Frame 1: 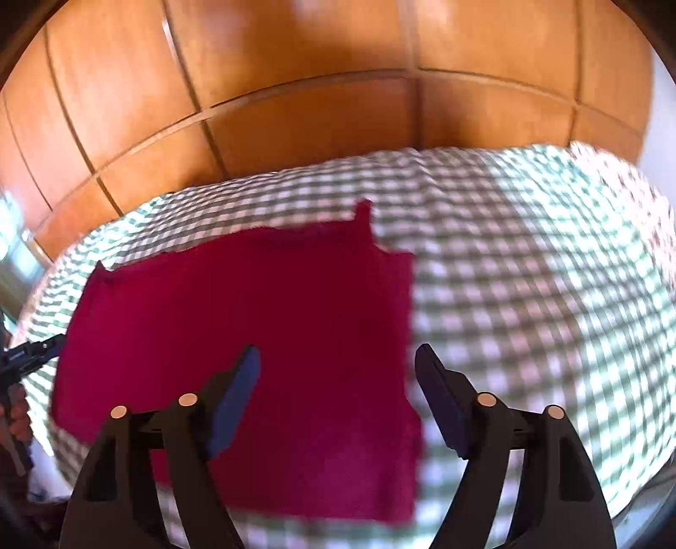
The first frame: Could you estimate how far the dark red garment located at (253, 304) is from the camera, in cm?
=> ~23.0 cm
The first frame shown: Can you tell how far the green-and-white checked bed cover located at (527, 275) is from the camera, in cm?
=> ~22.0 cm
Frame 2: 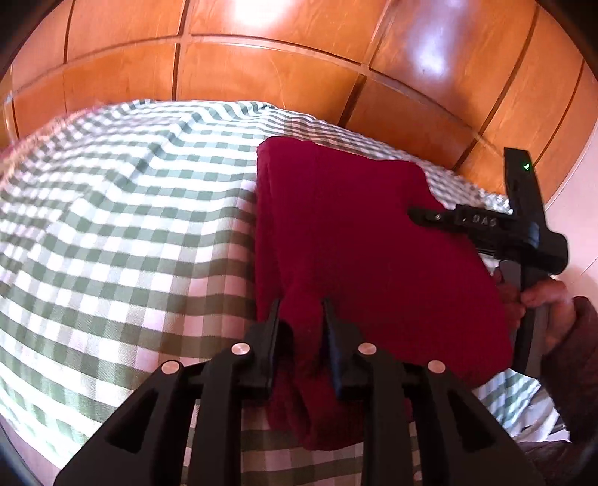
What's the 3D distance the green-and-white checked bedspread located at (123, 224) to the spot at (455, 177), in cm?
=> ~64.7 cm
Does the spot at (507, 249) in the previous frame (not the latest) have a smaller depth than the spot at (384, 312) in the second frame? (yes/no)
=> No
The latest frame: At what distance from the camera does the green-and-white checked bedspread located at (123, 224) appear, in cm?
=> ~15.9 cm
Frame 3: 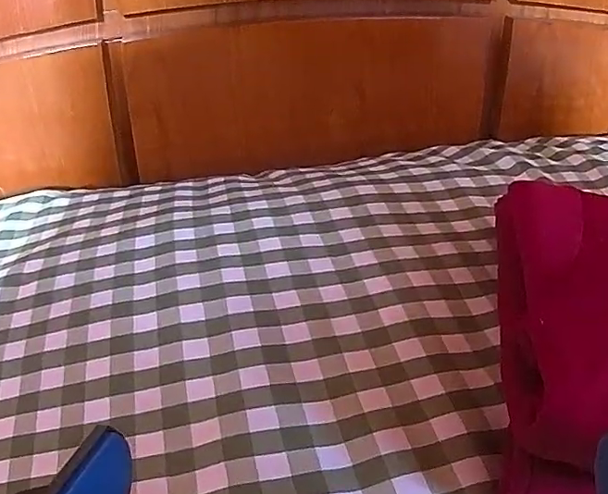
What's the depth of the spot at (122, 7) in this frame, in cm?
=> ~45.3 cm
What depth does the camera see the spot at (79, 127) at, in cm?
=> ~50.2 cm
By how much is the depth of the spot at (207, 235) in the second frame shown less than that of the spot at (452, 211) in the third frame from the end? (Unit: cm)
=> 10.5 cm
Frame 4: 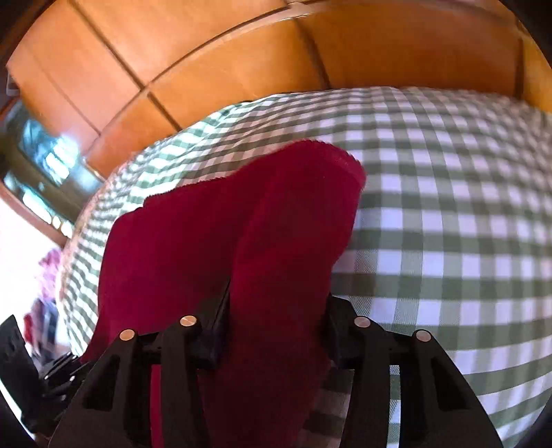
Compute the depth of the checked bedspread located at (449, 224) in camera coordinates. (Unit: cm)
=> ~10.9 cm
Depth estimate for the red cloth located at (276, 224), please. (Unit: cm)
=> ~10.2 cm
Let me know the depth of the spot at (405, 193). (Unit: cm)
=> ~13.3 cm
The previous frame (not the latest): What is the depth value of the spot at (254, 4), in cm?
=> ~47.6 cm
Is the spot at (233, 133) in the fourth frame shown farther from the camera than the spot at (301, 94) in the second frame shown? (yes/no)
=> No
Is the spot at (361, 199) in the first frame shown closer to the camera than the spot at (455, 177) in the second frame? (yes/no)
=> Yes
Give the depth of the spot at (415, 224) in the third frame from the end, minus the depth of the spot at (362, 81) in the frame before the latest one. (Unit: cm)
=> -36.4 cm
